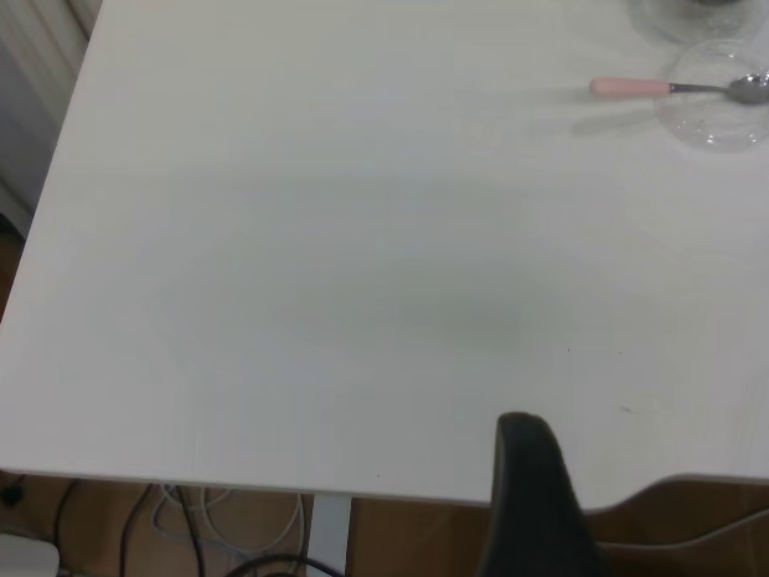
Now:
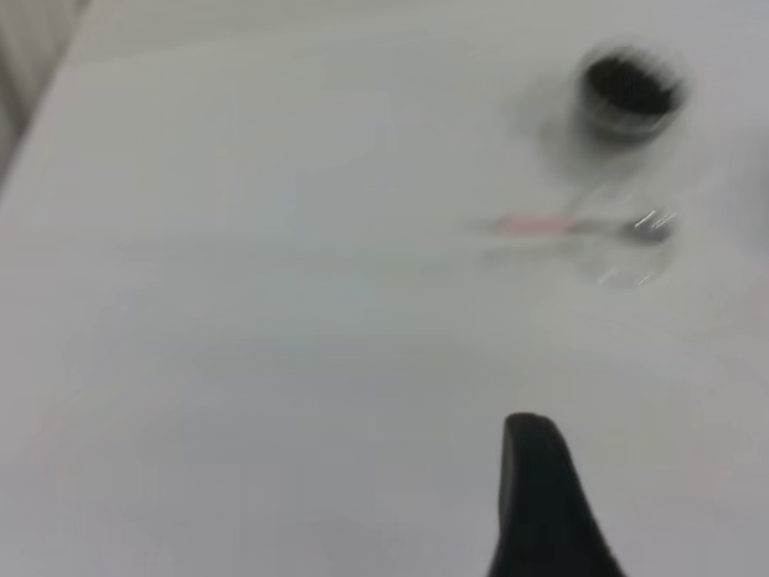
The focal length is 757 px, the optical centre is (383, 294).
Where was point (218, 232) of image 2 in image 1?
[291, 130]
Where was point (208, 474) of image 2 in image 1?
[302, 368]
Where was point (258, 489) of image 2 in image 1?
[351, 381]
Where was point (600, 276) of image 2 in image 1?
[702, 142]
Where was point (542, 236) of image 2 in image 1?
[635, 105]
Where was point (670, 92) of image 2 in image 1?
out of view
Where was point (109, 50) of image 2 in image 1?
out of view
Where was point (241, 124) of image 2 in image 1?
[305, 17]
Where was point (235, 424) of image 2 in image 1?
[323, 320]
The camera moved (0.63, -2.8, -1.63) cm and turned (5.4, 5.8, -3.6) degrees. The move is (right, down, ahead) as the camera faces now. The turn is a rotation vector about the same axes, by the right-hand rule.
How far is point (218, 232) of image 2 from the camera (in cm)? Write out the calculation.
In image 1: (291, 130)
Lens distortion: small
Without the rotation = (291, 130) rotated by (-5.4, -5.8, 3.6) degrees = (222, 193)
Shift in y = 193 - 232 = -39 px
Pixels from centre = 193 - 294 = -101 px
Depth = (focal length · move down - pixels from centre · move ahead) / shift = (757 · (-2.8) - (-101) · (-1.63)) / (-39) = (-2119.6 - 164.63) / (-39) = -2284.23 / (-39) = 58.6 cm
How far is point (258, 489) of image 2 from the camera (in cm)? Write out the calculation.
In image 1: (351, 381)
Lens distortion: small
Without the rotation = (351, 381) rotated by (-5.4, -5.8, 3.6) degrees = (265, 451)
Shift in y = 451 - 489 = -38 px
Pixels from centre = 451 - 294 = 157 px
Depth = (focal length · move down - pixels from centre · move ahead) / shift = (757 · (-2.8) - 157 · (-1.63)) / (-38) = (-2119.6 - (-255.91)) / (-38) = -1863.69 / (-38) = 49.0 cm
